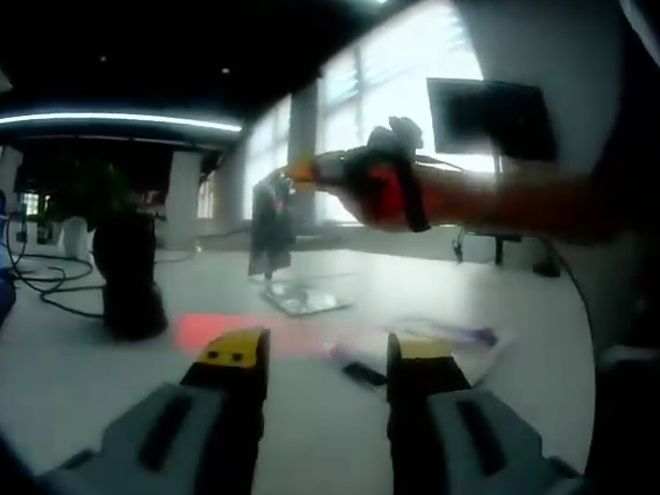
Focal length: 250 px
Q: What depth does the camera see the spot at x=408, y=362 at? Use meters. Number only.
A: 0.089
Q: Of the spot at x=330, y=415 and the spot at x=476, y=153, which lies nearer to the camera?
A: spot at x=330, y=415
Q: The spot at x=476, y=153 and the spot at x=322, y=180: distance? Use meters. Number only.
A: 0.940
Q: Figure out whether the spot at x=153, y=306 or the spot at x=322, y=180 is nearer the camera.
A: spot at x=153, y=306
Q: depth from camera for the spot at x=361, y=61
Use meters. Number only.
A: 1.978
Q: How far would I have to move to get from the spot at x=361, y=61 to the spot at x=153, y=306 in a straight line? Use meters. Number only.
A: 2.676
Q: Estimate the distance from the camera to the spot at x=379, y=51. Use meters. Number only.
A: 1.779
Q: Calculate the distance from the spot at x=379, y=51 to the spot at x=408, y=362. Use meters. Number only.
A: 2.586
